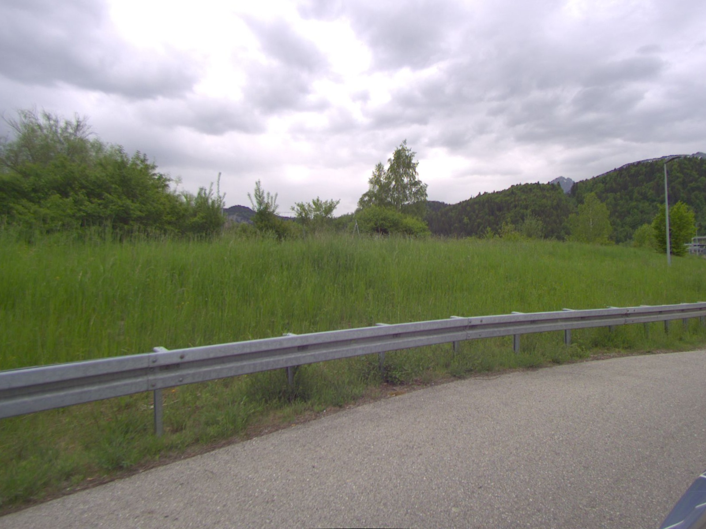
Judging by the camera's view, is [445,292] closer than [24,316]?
No

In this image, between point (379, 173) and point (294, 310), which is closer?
point (294, 310)

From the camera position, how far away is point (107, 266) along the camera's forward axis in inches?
289

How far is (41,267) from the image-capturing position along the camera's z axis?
683 cm

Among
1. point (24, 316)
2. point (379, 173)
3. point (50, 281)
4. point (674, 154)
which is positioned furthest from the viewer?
point (379, 173)

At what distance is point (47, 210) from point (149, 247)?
12.4 feet

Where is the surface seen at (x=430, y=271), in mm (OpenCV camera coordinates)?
(1900, 161, 10629)

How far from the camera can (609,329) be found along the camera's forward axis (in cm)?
815

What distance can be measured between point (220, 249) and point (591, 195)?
60837 millimetres

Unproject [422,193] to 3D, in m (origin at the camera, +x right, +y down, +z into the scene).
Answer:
(6.93, -6.82, 43.53)

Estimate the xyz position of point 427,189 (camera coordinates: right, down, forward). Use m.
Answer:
(7.55, -7.28, 43.81)

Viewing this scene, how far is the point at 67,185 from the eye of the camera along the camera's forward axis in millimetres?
11927

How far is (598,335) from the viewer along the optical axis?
8129 mm

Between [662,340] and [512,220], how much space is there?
35.0 meters

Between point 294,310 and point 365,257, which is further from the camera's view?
point 365,257

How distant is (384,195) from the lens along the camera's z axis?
43707mm

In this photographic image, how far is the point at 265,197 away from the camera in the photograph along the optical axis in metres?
16.4

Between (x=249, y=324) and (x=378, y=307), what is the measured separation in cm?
263

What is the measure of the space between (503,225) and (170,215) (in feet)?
114

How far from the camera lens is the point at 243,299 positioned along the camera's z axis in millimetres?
7806

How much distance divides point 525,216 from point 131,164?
35844mm

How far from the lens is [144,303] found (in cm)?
682

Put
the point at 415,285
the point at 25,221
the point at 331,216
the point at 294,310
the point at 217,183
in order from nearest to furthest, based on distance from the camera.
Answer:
the point at 294,310 < the point at 415,285 < the point at 25,221 < the point at 217,183 < the point at 331,216
